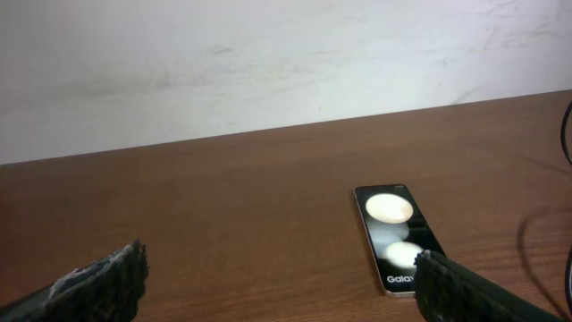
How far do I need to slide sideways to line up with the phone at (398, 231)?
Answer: 12.6 cm to the right
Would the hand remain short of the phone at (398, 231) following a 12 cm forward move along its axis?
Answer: Yes
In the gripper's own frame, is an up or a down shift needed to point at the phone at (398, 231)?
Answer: Down
